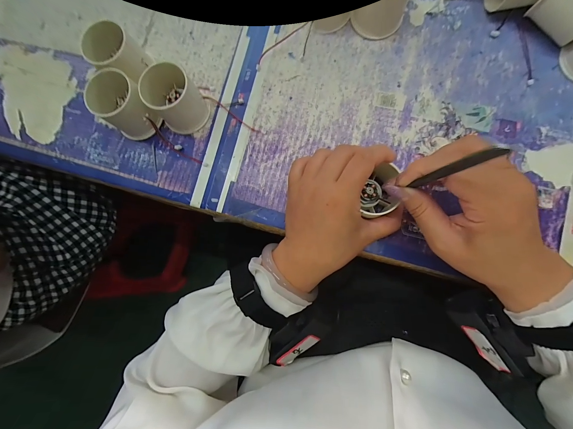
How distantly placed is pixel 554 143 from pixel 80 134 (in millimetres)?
521

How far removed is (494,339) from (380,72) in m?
0.280

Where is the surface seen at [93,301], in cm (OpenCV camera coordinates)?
(-60.2, 27.3, 77.6)

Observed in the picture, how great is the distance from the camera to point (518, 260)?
0.161 m

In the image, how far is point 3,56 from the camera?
317mm

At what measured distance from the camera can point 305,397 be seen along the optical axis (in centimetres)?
18.8

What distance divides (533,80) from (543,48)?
3.6cm

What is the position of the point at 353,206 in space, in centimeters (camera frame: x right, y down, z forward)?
(5.4, -0.6, 20.2)

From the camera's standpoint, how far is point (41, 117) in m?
0.303

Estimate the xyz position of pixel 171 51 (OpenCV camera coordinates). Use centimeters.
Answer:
(-13.9, -19.8, 30.0)

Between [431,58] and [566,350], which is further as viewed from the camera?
[431,58]

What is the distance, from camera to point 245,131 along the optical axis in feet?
0.927

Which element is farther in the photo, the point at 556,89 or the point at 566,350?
the point at 556,89

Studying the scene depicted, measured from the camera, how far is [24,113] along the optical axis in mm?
309

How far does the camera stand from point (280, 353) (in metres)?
0.245

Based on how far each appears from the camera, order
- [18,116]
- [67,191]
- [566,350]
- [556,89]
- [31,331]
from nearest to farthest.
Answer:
[566,350] < [556,89] < [18,116] < [67,191] < [31,331]

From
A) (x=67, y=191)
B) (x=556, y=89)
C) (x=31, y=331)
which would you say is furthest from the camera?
(x=31, y=331)

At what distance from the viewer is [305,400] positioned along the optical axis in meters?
0.185

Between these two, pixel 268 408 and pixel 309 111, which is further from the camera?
pixel 309 111

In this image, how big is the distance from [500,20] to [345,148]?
0.765 ft

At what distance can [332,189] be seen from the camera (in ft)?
0.672

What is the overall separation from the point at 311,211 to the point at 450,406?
174 mm

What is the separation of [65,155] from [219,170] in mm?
197
